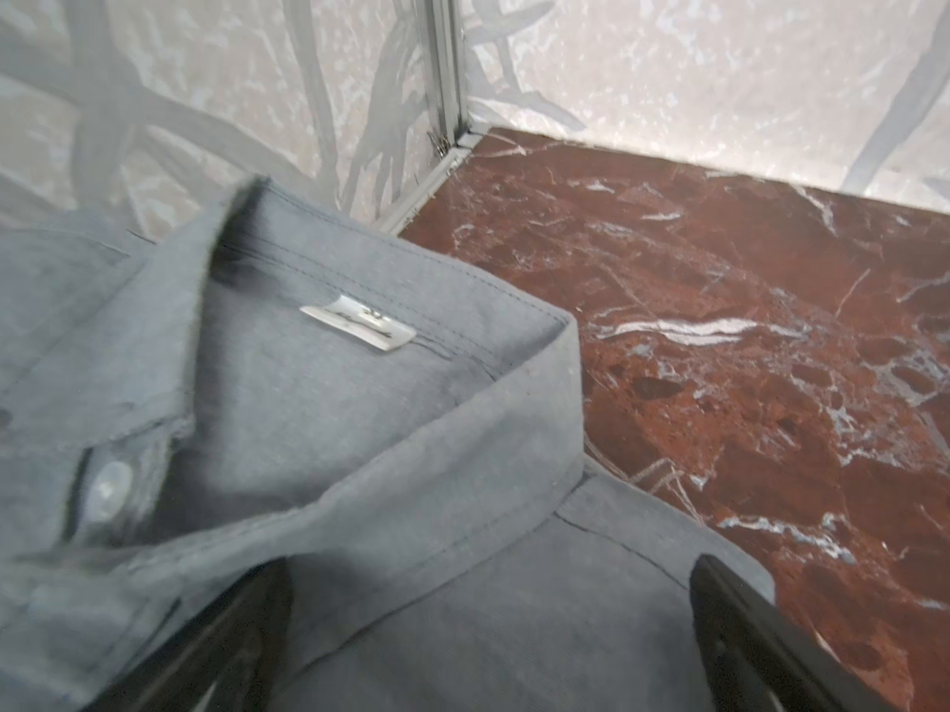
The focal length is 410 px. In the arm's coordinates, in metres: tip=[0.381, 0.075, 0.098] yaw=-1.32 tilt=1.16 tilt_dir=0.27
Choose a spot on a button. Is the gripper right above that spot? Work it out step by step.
Button: at (109, 490)
Where the gripper would land: (495, 638)
Gap right in the image ≈ -0.095 m
Gap up in the image ≈ 0.020 m
Image right, in the arm's axes = (cos(yaw), sin(yaw)) = (cos(-1.32), sin(-1.32)) = (0.248, -0.969)
Image up, in the arm's axes = (-sin(yaw), cos(yaw)) = (0.969, 0.248)
Move = gap right · image right + gap up · image up = -0.095 · (0.248, -0.969) + 0.020 · (0.969, 0.248) = (-0.004, 0.097) m
Target = tip + move = (0.381, 0.075) + (-0.004, 0.097) = (0.377, 0.172) m
Distance to move = √((-0.004)² + 0.097²) = 0.097 m
Lined up (within 0.02 m)? 0.097 ≥ 0.02, so no
